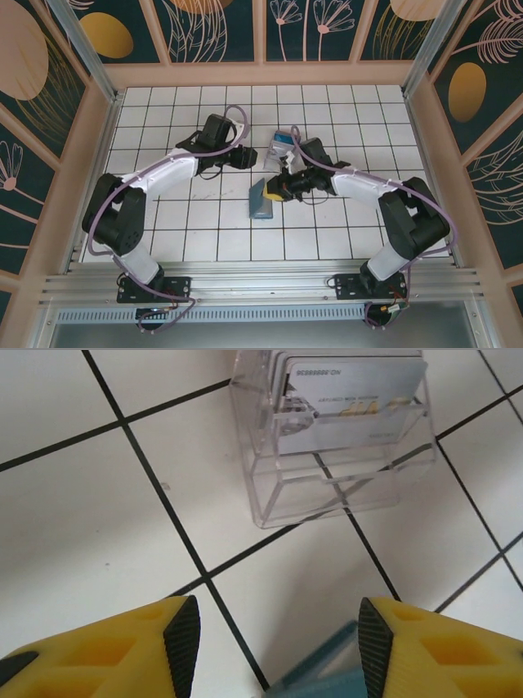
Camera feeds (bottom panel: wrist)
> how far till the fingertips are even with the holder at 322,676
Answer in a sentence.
Measured along the approach axis, the fingertips are short of the holder at 322,676 by 6.7 centimeters.
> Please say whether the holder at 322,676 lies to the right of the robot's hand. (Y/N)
Y
